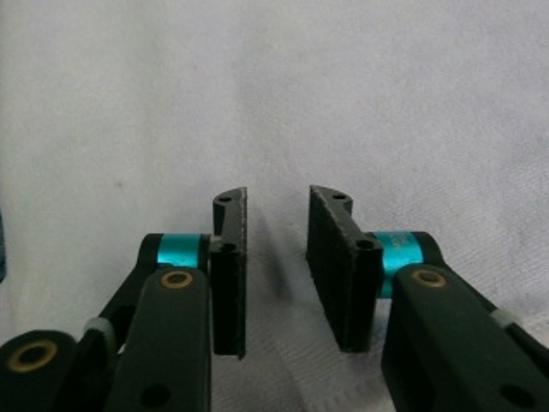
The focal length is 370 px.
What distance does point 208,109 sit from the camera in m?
0.15

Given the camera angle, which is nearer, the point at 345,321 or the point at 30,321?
the point at 345,321

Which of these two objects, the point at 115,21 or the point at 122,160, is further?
the point at 115,21

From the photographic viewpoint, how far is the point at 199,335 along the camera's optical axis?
0.06m

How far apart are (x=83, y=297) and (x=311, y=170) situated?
0.09 metres

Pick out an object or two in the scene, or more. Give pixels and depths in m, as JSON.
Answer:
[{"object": "shirt", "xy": [392, 110], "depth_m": 0.158}]

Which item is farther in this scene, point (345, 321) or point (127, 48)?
point (127, 48)

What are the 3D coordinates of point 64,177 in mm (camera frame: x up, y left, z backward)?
(11, 79, -134)

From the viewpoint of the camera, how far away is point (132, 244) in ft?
0.42

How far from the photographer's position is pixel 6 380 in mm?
47

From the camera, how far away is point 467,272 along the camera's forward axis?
0.13 metres

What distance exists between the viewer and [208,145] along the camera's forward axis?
144mm

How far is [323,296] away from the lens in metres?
0.09

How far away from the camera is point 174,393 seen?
0.151ft

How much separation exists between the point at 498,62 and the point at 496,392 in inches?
5.89

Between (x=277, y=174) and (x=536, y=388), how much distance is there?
0.11 m

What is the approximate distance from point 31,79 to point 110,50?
0.04 metres

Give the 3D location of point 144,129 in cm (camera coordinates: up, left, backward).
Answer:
(3.1, 5.3, -14.7)
